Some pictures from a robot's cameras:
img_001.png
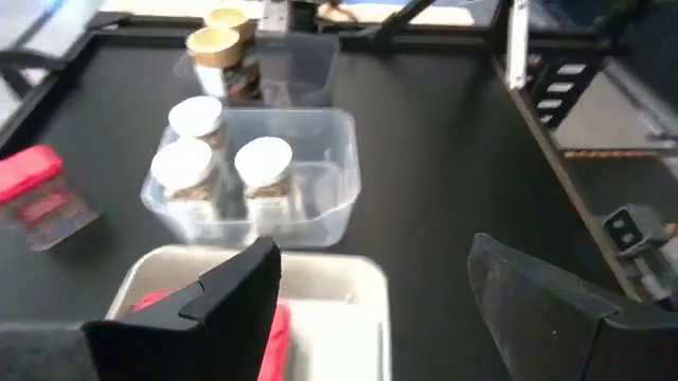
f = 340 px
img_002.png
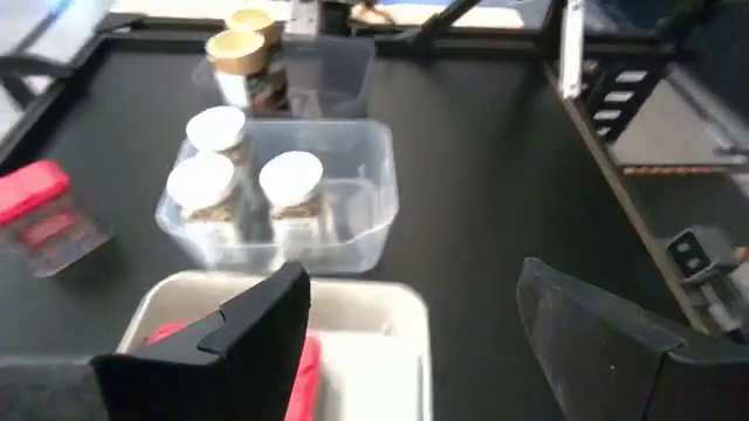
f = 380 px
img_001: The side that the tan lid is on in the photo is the left.
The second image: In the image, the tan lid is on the left.
